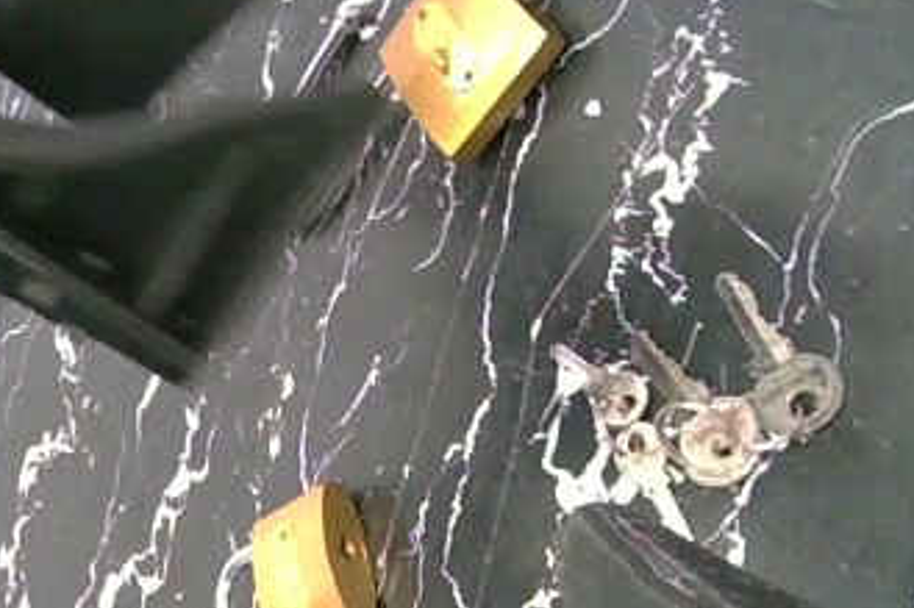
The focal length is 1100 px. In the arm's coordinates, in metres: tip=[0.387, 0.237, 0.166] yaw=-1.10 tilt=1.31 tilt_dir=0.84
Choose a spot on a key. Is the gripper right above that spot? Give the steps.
Key: pixel (801, 387)
Where the gripper would land: (797, 570)
Gap right in the picture ≈ 0.007 m
Gap up in the picture ≈ 0.039 m
Picture right, in the arm's axes = (cos(yaw), sin(yaw)) = (cos(-1.10), sin(-1.10)) = (0.454, -0.891)
Picture up, in the arm's axes = (-sin(yaw), cos(yaw)) = (0.891, 0.454)
Move = gap right × picture right + gap up × picture up = 0.007 × (0.454, -0.891) + 0.039 × (0.891, 0.454) = (0.038, 0.011) m
Target = tip + move = (0.387, 0.237) + (0.038, 0.011) = (0.425, 0.248) m
Distance to move = √(0.038² + 0.011²) = 0.040 m
Lined up (within 0.02 m)? 0.040 ≥ 0.02, so no
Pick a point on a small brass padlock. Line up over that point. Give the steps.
Small brass padlock: pixel (468, 51)
Where the gripper would land: (797, 570)
Gap right in the picture ≈ -0.068 m
Gap up in the picture ≈ 0.151 m
Picture right, in the arm's axes = (cos(yaw), sin(yaw)) = (cos(-1.10), sin(-1.10)) = (0.454, -0.891)
Picture up, in the arm's axes = (-sin(yaw), cos(yaw)) = (0.891, 0.454)
Move = gap right × picture right + gap up × picture up = -0.068 × (0.454, -0.891) + 0.151 × (0.891, 0.454) = (0.104, 0.129) m
Target = tip + move = (0.387, 0.237) + (0.104, 0.129) = (0.491, 0.366) m
Distance to move = √(0.104² + 0.129²) = 0.166 m
Lined up before the move (within 0.02 m)? 0.166 ≥ 0.02, so no
